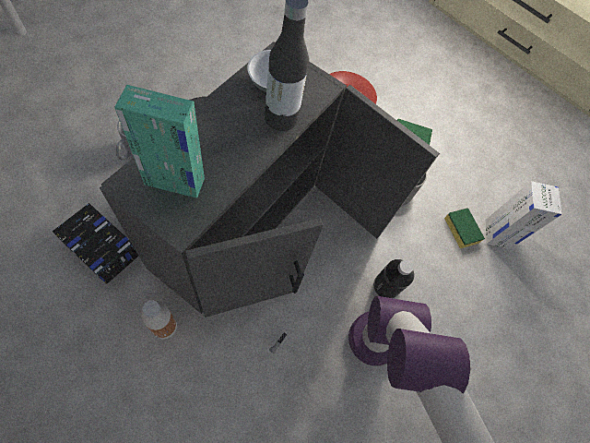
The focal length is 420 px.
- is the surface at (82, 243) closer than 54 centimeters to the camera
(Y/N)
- N.
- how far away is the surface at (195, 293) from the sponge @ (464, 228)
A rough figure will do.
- 70 centimeters.
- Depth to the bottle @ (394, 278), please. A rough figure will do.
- 93 centimeters.
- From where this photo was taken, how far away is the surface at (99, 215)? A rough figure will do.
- 96 centimeters.
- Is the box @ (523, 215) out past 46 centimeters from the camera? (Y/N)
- Y.
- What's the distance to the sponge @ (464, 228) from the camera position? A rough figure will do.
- 110 centimeters.
